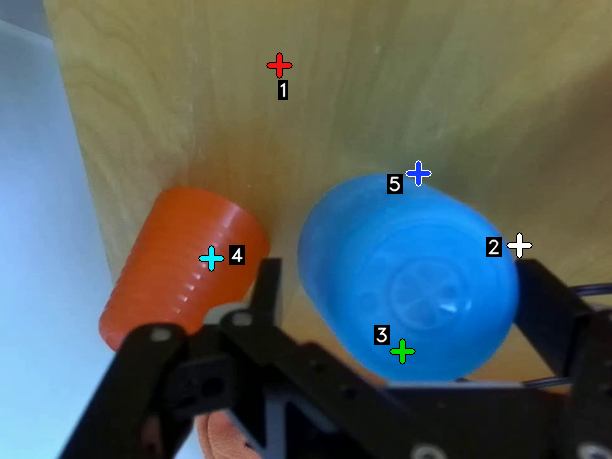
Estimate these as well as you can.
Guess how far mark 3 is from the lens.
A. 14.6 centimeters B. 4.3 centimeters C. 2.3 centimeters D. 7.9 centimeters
A
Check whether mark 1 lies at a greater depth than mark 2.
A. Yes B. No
B
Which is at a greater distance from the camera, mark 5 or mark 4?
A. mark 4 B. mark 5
A
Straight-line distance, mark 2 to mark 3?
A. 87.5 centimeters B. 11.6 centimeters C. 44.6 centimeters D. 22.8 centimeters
B
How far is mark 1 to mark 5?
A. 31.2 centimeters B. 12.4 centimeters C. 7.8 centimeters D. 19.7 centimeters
C
